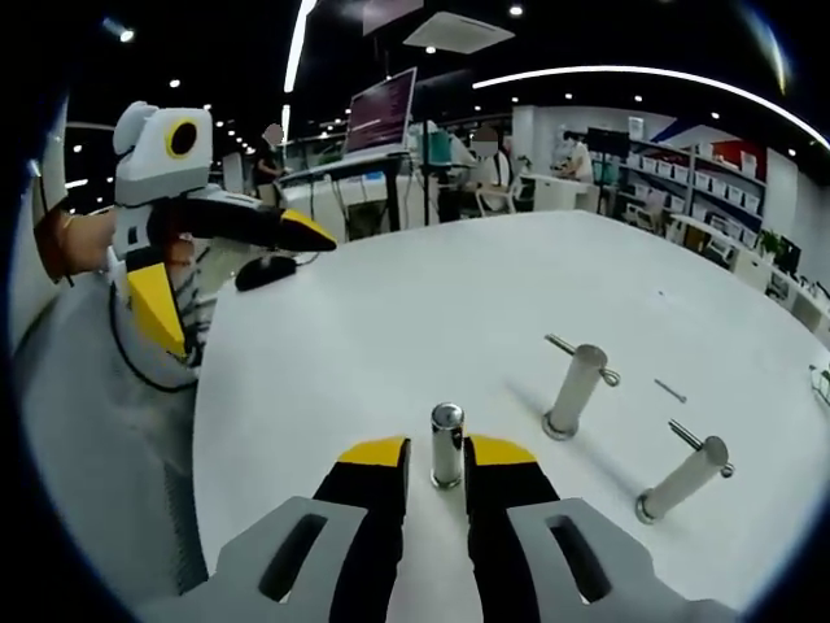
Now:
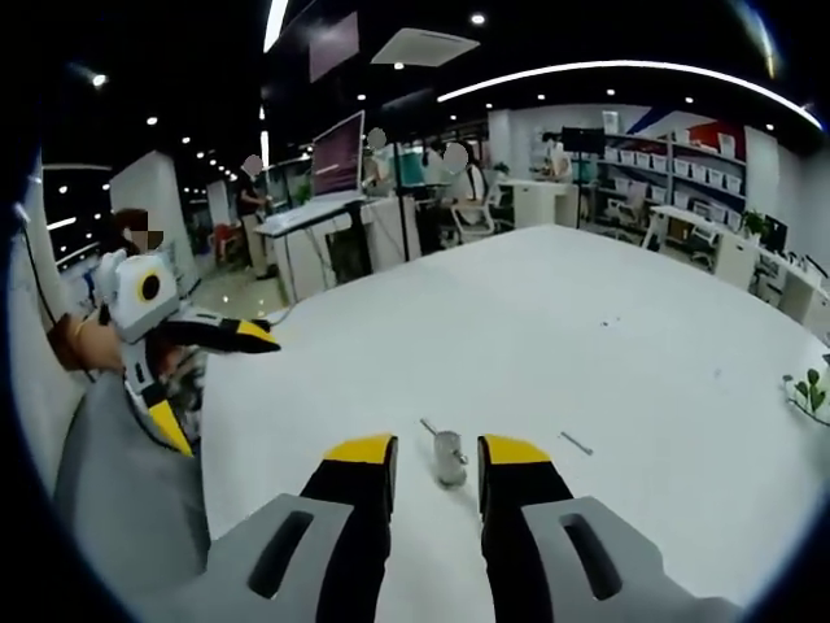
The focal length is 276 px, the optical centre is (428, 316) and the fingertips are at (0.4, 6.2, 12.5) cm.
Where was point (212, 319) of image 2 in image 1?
[247, 202]
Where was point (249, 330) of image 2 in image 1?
[295, 217]
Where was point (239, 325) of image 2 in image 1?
[283, 212]
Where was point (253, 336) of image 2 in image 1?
[299, 224]
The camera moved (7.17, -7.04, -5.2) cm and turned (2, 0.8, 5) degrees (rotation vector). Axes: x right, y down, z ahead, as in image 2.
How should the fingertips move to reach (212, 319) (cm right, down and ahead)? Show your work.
Same point in image 1: (247, 202)
Lens distortion: too large to triangulate
Estimated depth ≈ 21.1 cm
Right of the camera ≈ -21.5 cm
Down from the camera ≈ 0.3 cm
From the fingertips = (right, down, depth) − fingertips = (-21.5, 0.3, 21.1) − (0.4, 6.2, 12.5) = (-21.9, -5.9, 8.6) cm
Between the fingers? no
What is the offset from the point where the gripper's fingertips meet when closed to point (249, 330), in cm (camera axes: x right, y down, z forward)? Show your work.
Same point in image 1: (295, 217)
Lens distortion: too large to triangulate
Estimated depth ≈ 22.4 cm
Right of the camera ≈ -17.2 cm
Down from the camera ≈ 1.3 cm
From the fingertips = (right, down, depth) − fingertips = (-17.2, 1.3, 22.4) − (0.4, 6.2, 12.5) = (-17.6, -4.9, 9.9) cm
Between the fingers? no
